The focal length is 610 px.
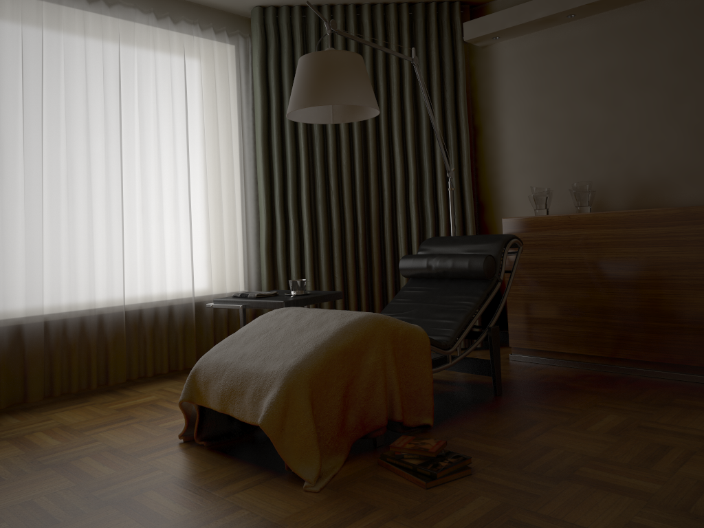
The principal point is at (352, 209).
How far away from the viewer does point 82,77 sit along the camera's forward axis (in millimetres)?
3501

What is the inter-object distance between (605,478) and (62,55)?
3344mm

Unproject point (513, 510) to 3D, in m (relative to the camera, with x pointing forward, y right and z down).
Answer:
(1.79, 0.48, 0.89)

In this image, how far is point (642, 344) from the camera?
3265 millimetres

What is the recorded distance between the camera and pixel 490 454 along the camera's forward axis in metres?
2.24

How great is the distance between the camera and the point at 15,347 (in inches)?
125

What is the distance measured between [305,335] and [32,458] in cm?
121

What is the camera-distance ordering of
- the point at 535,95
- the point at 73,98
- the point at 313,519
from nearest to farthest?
the point at 313,519 < the point at 73,98 < the point at 535,95

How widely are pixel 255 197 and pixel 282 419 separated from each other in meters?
2.45

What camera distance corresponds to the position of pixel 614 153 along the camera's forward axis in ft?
12.5

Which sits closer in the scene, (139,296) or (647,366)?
(647,366)

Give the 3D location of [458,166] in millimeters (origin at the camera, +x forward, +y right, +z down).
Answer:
(4295, 751, -302)

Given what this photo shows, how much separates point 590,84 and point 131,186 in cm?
295

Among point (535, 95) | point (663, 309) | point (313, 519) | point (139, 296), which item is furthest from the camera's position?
point (535, 95)

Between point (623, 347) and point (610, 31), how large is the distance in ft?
6.37

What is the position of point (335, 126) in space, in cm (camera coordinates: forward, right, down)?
(429, -12, -58)

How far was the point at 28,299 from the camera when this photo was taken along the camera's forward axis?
3.19 meters

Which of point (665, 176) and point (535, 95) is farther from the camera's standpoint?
point (535, 95)

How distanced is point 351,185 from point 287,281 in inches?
32.0

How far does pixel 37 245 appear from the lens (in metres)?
3.24

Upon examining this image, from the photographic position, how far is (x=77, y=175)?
11.3 ft

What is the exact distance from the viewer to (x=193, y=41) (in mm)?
4024
